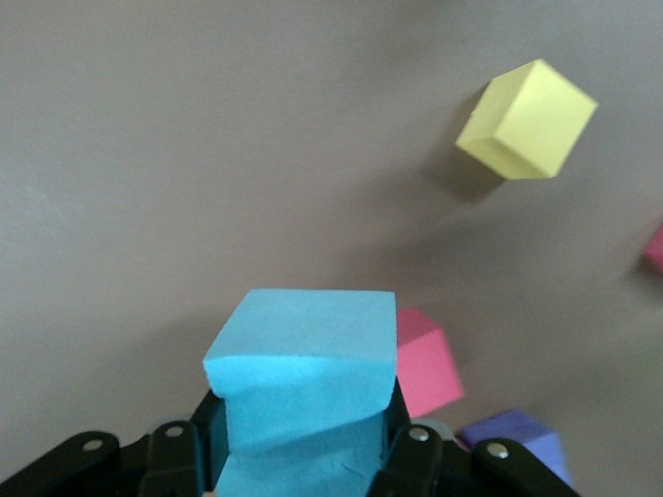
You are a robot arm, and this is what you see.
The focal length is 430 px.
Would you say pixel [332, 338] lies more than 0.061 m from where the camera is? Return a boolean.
True
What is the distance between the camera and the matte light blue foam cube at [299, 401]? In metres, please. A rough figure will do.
Approx. 0.13 m.
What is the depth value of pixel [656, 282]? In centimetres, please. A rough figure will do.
Approx. 41 cm.
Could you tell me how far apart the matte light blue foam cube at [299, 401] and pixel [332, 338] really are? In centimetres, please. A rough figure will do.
Approx. 2 cm.
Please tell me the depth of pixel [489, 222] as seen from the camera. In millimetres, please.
Approx. 371 mm.
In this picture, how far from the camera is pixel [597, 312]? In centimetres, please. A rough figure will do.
Approx. 41 cm.
